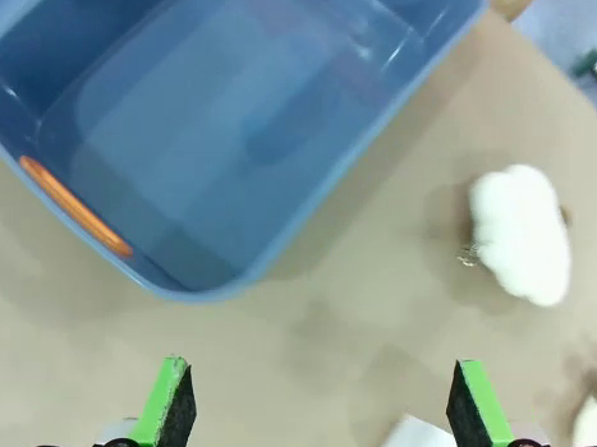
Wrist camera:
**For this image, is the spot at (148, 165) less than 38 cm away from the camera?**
Yes

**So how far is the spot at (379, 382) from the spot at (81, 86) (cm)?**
28.9 cm

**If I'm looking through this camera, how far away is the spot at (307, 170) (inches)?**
11.9 in

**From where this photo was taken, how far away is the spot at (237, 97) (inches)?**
12.2 in

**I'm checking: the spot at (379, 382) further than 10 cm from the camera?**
Yes

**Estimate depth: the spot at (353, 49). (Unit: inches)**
12.8 in

